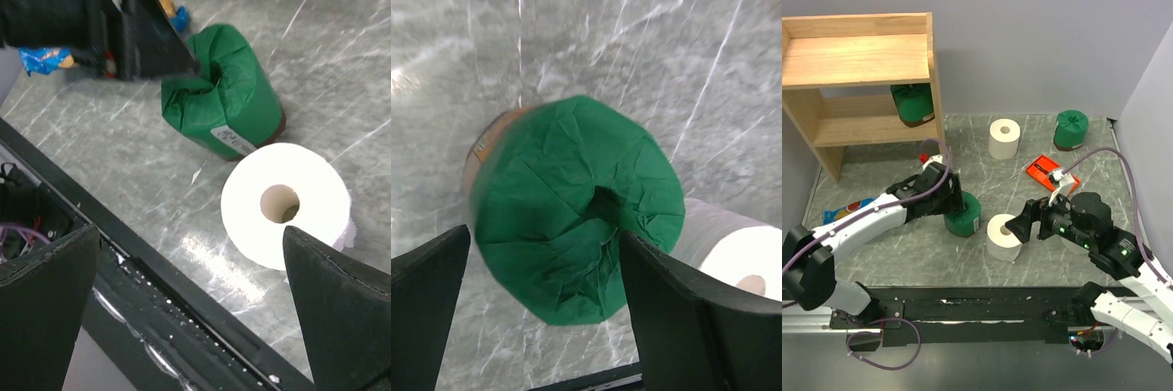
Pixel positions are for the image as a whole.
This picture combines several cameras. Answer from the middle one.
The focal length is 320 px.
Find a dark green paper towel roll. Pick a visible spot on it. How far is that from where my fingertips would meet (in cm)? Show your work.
Where the fingertips would meet: pixel (542, 235), depth ≈ 14.9 cm
Dark green paper towel roll: pixel (573, 212), depth ≈ 15.0 cm
Ahead = object depth - fingertip depth = 15.0 - 14.9 = 0.1 cm
Right of the fingertips ≈ 1.4 cm
Down from the fingertips ≈ -1.1 cm
Distance = √(ahead² + right² + down²) = √(0.1² + 1.4² + (-1.1)²) = 1.8 cm
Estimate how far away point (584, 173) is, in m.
0.148
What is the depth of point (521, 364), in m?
0.301
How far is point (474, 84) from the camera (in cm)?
23.1
